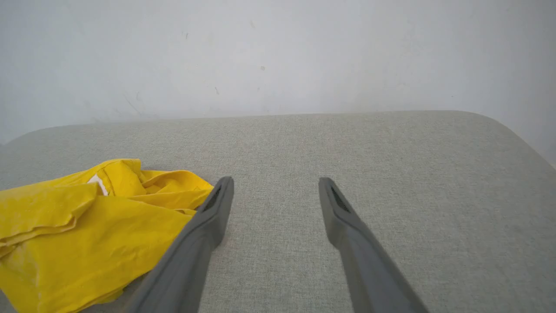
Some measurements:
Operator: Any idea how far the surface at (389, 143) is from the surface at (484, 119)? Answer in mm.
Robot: My estimate is 215 mm.
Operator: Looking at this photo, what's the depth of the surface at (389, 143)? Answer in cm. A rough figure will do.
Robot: Somewhere near 31 cm.
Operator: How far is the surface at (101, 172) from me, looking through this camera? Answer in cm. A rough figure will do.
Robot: I'd estimate 23 cm.
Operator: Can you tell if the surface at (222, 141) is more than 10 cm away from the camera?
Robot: Yes.
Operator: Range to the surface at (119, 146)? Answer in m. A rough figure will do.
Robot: I'd say 0.37 m.
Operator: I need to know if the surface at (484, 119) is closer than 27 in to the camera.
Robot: Yes.
